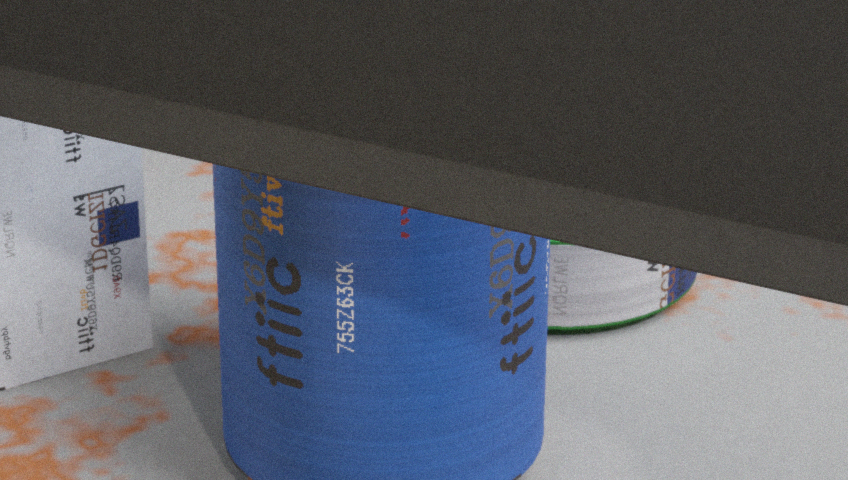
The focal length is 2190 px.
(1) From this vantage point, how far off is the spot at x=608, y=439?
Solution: 56.4 centimeters
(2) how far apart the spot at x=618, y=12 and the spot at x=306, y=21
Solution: 6.1 centimeters
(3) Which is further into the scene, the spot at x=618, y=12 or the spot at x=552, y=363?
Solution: the spot at x=552, y=363
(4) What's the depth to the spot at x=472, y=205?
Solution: 39.1 centimeters
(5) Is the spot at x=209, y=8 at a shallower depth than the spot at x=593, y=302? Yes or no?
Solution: yes
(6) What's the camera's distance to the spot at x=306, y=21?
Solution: 39.2 centimeters
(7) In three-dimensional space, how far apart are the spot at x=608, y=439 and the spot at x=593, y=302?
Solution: 5.4 centimeters
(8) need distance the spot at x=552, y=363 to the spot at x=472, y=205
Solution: 21.4 centimeters
